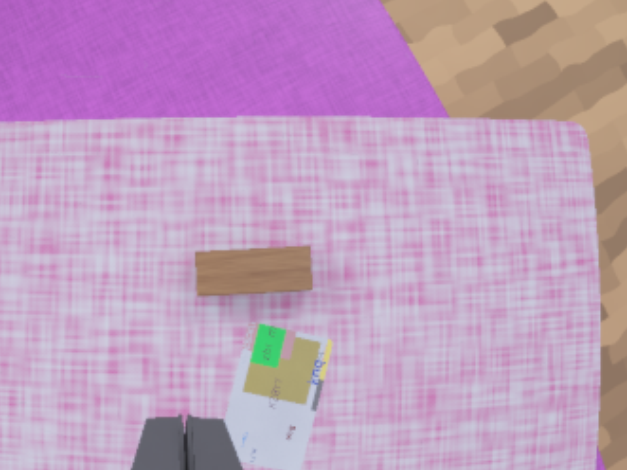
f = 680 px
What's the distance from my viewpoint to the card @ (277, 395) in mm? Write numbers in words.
Four hundred eight millimetres.
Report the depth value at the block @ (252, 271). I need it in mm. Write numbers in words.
Three hundred ninety-five millimetres.
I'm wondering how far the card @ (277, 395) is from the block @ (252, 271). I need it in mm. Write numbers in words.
Seventy-nine millimetres.
